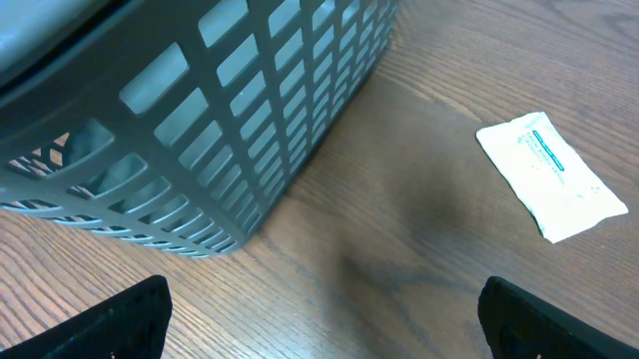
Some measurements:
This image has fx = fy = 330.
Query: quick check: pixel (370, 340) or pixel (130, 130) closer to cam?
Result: Pixel (130, 130)
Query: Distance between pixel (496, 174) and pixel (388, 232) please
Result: 0.134 metres
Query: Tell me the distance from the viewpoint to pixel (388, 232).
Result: 0.318 metres
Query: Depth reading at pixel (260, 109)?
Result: 0.181 metres
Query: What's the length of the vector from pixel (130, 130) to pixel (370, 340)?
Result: 0.251 metres
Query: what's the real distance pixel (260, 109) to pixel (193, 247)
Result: 0.116 metres
